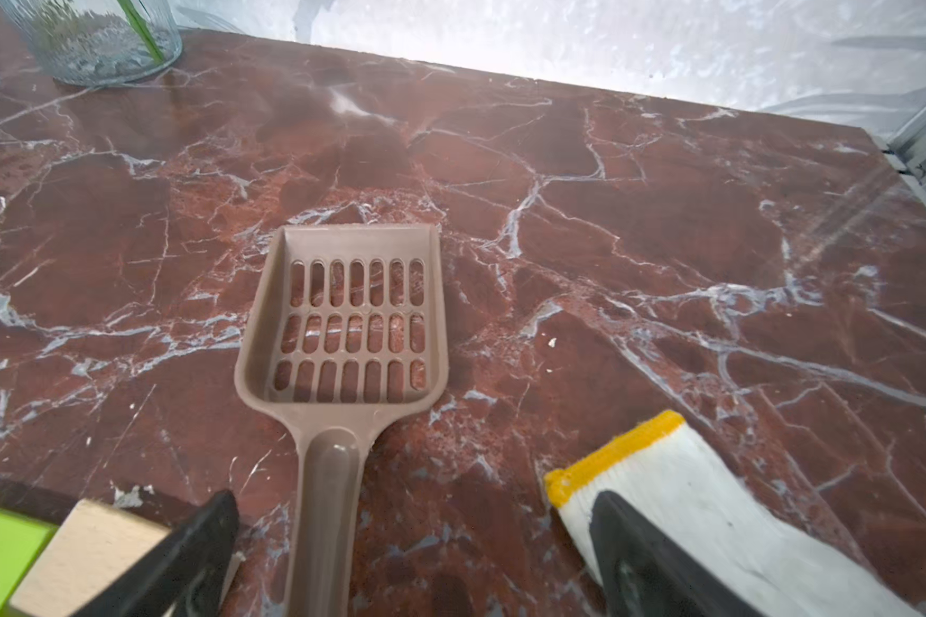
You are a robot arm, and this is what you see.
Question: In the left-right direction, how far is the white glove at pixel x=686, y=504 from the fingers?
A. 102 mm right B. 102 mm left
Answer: A

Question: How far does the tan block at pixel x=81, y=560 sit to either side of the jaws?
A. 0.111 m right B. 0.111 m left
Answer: B

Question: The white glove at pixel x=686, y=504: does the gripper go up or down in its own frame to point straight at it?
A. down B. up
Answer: A

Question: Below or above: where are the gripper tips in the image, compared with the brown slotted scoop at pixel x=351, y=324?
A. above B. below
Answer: B

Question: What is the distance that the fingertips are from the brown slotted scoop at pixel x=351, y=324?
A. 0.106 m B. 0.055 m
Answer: A

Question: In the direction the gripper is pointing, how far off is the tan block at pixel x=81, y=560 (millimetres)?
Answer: 6 mm.

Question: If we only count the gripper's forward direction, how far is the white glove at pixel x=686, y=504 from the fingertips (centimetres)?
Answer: 2.6 cm.

